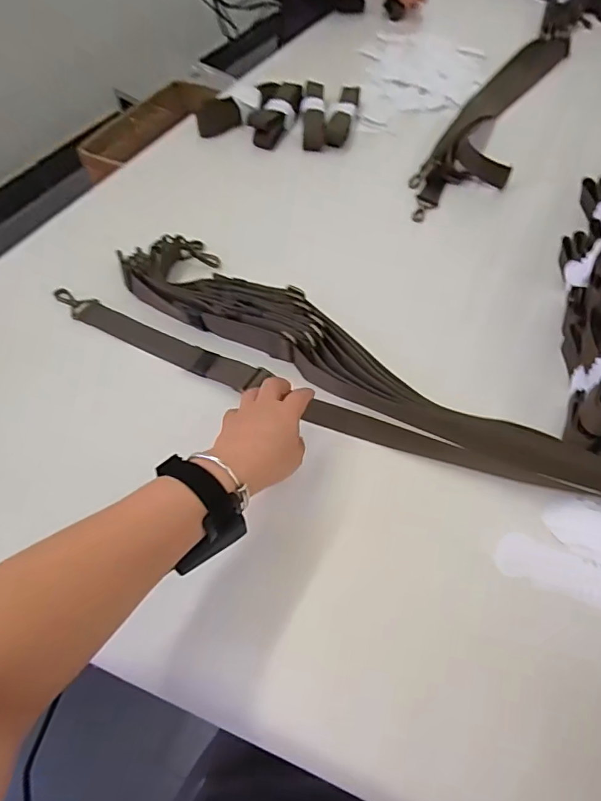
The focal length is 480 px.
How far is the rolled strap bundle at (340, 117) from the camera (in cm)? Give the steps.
Endpoints: (353, 86), (331, 147)
True size ≈ 12.4 cm
Size in the image = √((353 - 331)² + (147 - 86)²) = 65 px
Distance from the camera = focal length × true size / size in the image = 480 × 12.4 / 65 = 91.6 cm
